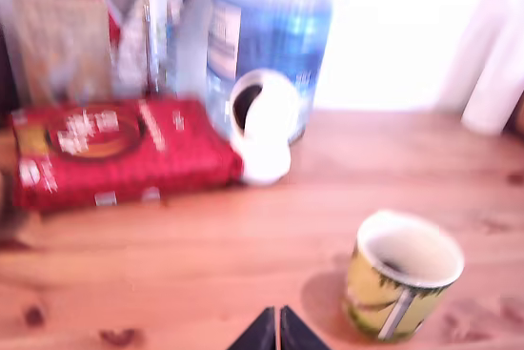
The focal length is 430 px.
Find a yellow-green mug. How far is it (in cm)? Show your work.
Location: (405, 259)
Endpoints: (353, 324), (431, 223)
Span in pixels = √((431 - 353)² + (324 - 223)²) = 128 px
Real span ≈ 10.8 cm
Depth = focal length · real span / span in pixels = 430 · 10.8 / 128 = 36.3 cm
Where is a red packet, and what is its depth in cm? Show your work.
Location: (113, 154)
Endpoints: (18, 161), (227, 142)
Span in pixels = √((227 - 18)² + (161 - 142)²) = 210 px
Real span ≈ 21.5 cm
Depth = focal length · real span / span in pixels = 430 · 21.5 / 210 = 44.0 cm
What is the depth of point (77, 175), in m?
0.420
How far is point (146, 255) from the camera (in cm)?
40.6
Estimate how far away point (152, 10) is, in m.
0.530
